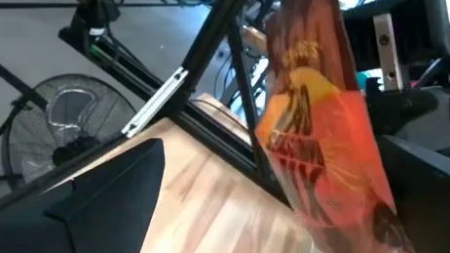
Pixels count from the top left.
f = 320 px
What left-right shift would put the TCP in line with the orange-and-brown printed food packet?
Right: 10 millimetres

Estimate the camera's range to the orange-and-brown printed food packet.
Around 99 millimetres

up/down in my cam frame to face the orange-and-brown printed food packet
Up

